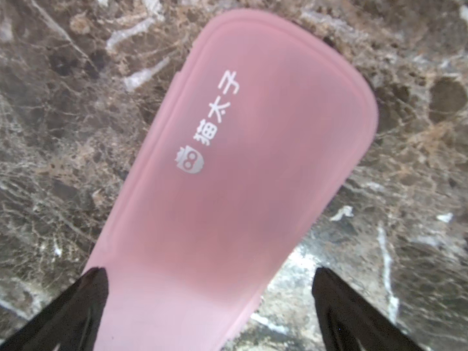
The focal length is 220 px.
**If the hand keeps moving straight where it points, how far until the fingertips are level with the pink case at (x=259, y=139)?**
~12 millimetres

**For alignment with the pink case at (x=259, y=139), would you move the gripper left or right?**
Right

